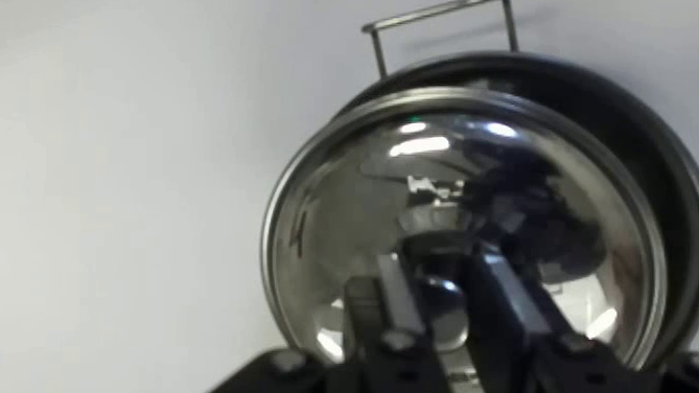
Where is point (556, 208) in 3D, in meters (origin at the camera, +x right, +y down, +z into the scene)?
(0.048, 0.003, 0.184)

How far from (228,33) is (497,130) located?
0.093 meters

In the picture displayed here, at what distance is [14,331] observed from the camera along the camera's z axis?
0.298 m

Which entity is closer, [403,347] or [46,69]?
[403,347]

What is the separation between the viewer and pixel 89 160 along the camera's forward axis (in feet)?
0.854

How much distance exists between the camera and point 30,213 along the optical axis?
27.5cm

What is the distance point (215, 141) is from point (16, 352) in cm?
13.5

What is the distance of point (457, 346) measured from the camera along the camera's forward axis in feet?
0.548

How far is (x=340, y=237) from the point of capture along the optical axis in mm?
194

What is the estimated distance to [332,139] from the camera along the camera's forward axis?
188mm

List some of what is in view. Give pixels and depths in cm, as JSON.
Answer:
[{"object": "steel lid", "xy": [350, 210], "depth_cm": 19.2}, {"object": "small pot", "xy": [689, 232], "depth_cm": 18.5}]

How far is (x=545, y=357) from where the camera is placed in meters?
0.127

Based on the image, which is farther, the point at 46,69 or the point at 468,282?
the point at 46,69

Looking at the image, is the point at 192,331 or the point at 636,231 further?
the point at 192,331

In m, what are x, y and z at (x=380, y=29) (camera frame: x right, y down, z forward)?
(0.009, -0.047, 0.218)

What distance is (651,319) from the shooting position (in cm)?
18.4

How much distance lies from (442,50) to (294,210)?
0.063m

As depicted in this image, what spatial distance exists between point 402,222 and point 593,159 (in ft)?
0.152
